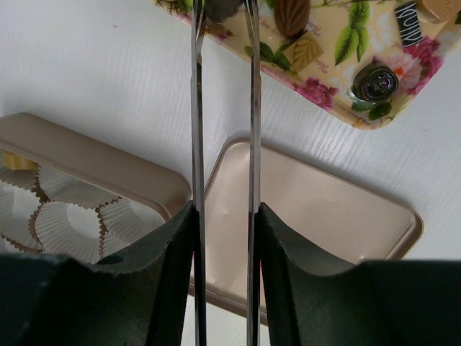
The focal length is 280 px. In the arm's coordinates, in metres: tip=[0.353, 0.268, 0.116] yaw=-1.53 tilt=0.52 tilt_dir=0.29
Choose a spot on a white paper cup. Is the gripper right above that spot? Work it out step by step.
White paper cup: at (63, 187)
Going straight down, the gripper lands at: (244, 153)
Error right in the image ≈ -0.165 m
Error up in the image ≈ -0.036 m
Image right, in the arm's axes = (cos(yaw), sin(yaw)) = (cos(-1.53), sin(-1.53)) = (0.041, -0.999)
Image up, in the arm's axes = (-sin(yaw), cos(yaw)) = (0.999, 0.041)
Move = error right × image right + error up × image up = -0.165 × (0.041, -0.999) + (-0.036) × (0.999, 0.041) = (-0.043, 0.163) m
Goal = tip + move = (0.353, 0.268) + (-0.043, 0.163) = (0.310, 0.431) m
Length of the move = √((-0.043)² + 0.163²) = 0.169 m
Lined up (within 0.02 m)? 0.169 ≥ 0.02, so no
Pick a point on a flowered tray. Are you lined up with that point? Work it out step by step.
Flowered tray: at (324, 83)
Going straight down, the gripper lands at: (244, 153)
Error right in the image ≈ 0.058 m
Error up in the image ≈ 0.059 m
Image right, in the arm's axes = (cos(yaw), sin(yaw)) = (cos(-1.53), sin(-1.53)) = (0.041, -0.999)
Image up, in the arm's axes = (-sin(yaw), cos(yaw)) = (0.999, 0.041)
Move = error right × image right + error up × image up = 0.058 × (0.041, -0.999) + 0.059 × (0.999, 0.041) = (0.061, -0.056) m
Goal = tip + move = (0.353, 0.268) + (0.061, -0.056) = (0.414, 0.212) m
Length of the move = √(0.061² + (-0.056)²) = 0.083 m
Lined up (within 0.02 m)? 0.083 ≥ 0.02, so no
